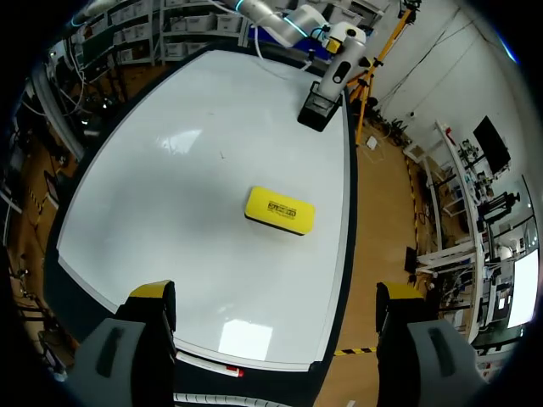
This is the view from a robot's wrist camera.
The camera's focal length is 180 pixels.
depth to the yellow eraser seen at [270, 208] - 276 millimetres
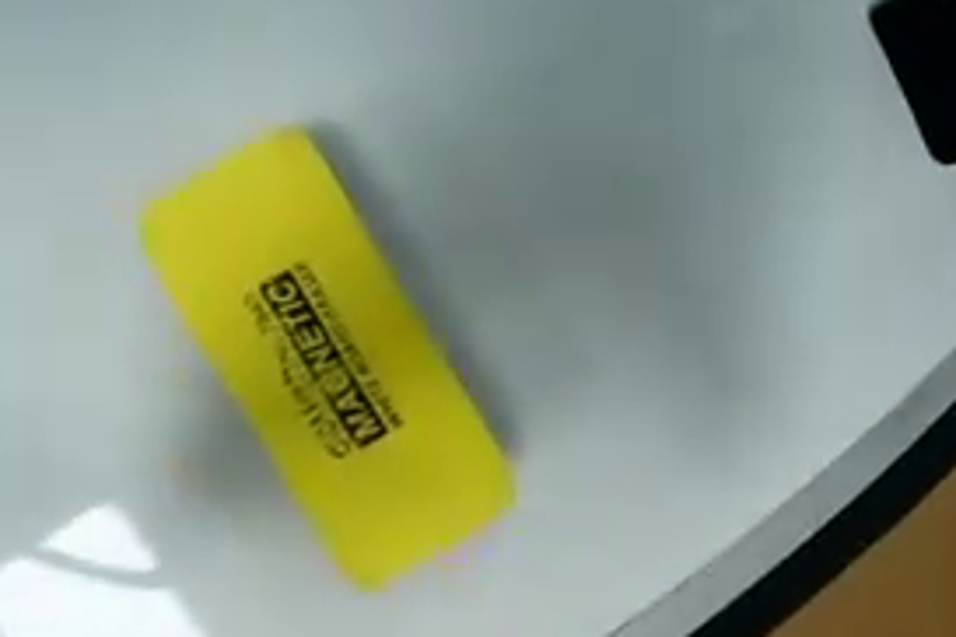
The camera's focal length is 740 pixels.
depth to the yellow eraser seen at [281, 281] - 170 millimetres
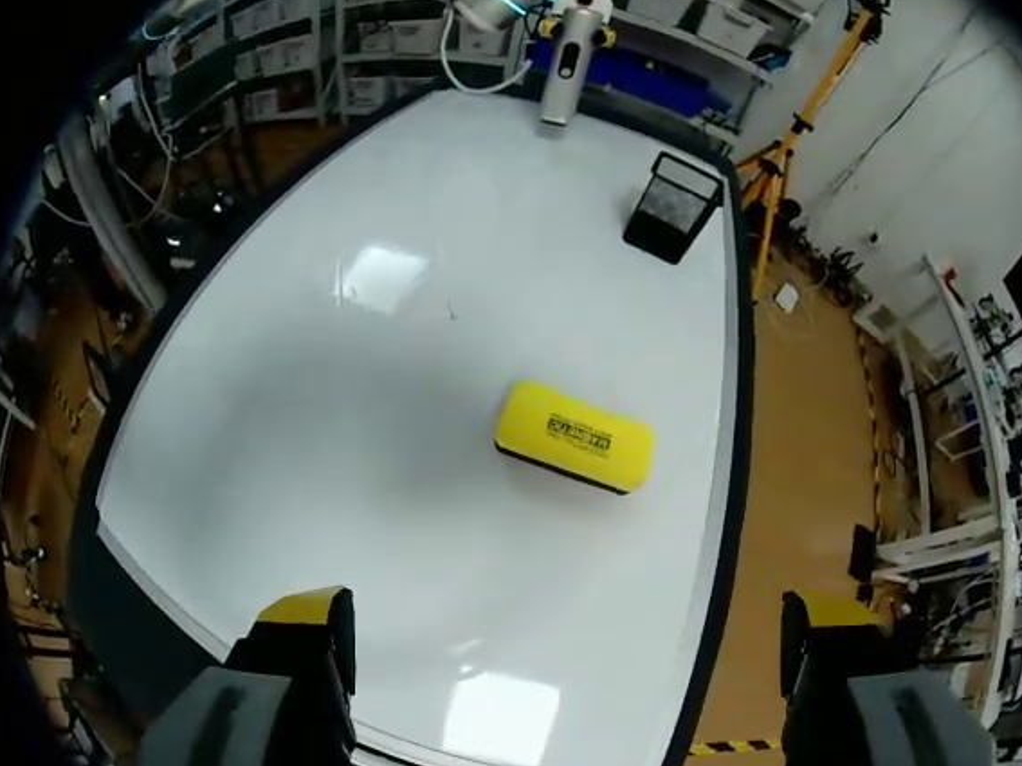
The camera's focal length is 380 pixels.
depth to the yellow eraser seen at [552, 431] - 257 millimetres
